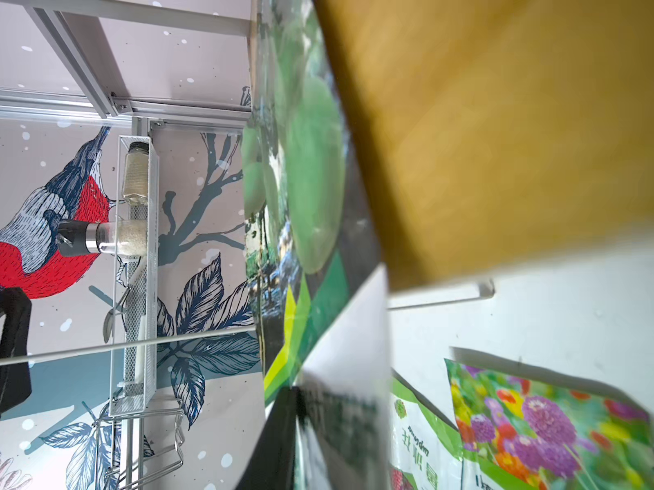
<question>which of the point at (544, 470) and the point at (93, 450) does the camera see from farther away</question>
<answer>point at (93, 450)</answer>
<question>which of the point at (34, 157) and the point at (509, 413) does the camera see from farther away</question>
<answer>point at (34, 157)</answer>
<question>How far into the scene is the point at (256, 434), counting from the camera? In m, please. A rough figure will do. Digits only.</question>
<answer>0.58</answer>
